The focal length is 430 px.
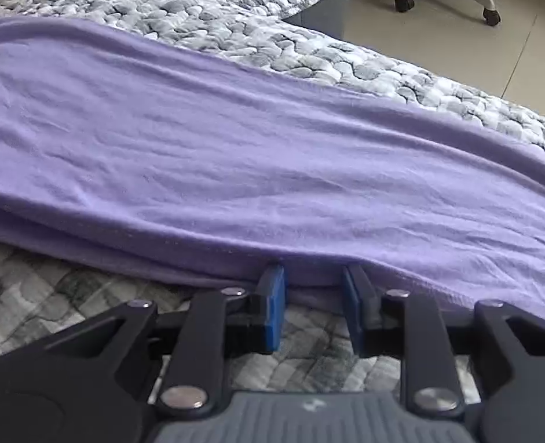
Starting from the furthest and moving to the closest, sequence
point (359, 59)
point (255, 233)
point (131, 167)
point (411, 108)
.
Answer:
point (359, 59), point (411, 108), point (131, 167), point (255, 233)

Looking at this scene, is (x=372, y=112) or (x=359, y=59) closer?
(x=372, y=112)

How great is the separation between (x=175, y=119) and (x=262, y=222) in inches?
3.37

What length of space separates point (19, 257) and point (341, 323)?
0.483 feet

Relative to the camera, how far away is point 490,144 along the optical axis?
214 mm

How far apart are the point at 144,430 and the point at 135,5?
34.7 cm

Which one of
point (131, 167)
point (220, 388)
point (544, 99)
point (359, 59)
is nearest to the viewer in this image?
point (220, 388)

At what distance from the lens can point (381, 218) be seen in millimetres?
189

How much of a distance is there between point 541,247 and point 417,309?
13.0cm

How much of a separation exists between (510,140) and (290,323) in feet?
0.52

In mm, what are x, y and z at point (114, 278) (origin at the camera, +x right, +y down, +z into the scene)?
(-67, 25, 175)

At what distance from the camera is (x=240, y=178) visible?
203 mm

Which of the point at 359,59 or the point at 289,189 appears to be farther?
the point at 359,59

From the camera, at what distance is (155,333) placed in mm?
87

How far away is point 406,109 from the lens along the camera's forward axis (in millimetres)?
233

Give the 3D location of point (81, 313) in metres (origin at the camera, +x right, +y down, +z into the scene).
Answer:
(-0.079, 0.039, 0.164)

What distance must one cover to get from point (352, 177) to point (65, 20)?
0.25 metres

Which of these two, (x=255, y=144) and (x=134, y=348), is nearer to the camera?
(x=134, y=348)

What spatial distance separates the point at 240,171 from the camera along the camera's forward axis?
0.21 meters

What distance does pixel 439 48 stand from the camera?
1098 millimetres

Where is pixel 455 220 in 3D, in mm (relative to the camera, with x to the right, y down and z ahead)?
(84, 1, 187)

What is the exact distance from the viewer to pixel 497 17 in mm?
1201

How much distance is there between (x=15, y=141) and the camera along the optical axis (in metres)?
0.21
